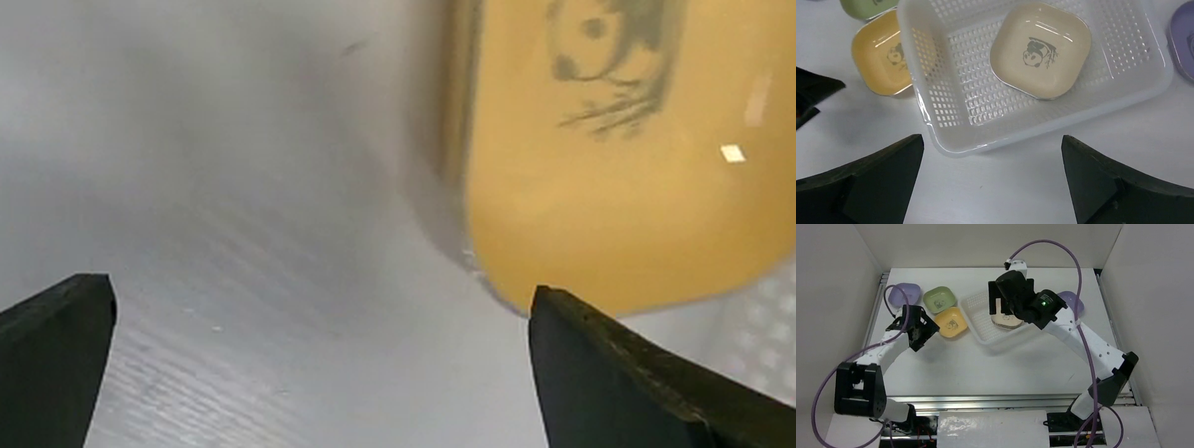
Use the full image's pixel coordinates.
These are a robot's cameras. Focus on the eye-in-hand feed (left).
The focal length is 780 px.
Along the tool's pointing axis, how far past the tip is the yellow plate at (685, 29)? 11.8 centimeters
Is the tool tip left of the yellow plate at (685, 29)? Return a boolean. true
